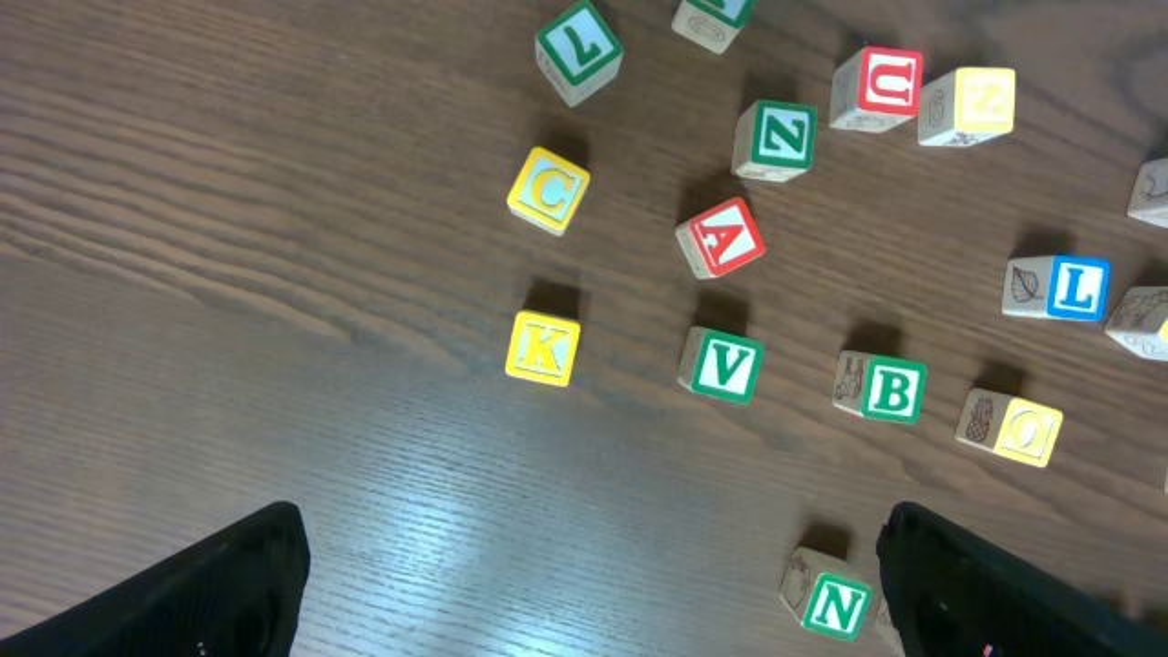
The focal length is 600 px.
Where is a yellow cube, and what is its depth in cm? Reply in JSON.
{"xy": [550, 188], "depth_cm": 27.0}
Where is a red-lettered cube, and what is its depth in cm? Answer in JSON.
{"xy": [719, 238], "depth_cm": 27.6}
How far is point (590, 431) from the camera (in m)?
0.308
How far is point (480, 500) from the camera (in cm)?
30.6
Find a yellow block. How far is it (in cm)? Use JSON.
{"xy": [544, 336], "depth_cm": 27.3}
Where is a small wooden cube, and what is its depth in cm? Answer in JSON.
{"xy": [825, 590], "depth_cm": 28.9}
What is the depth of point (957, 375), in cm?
31.9
